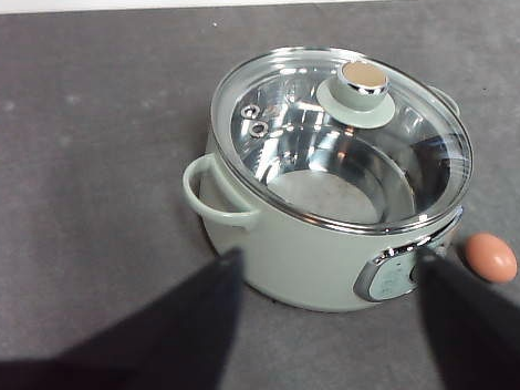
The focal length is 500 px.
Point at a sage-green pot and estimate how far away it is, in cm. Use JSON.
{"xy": [298, 265], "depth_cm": 39.5}
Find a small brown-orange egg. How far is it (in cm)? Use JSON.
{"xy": [491, 258], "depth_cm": 51.4}
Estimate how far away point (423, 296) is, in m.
0.122
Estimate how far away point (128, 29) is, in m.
0.716
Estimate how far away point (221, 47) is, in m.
0.732
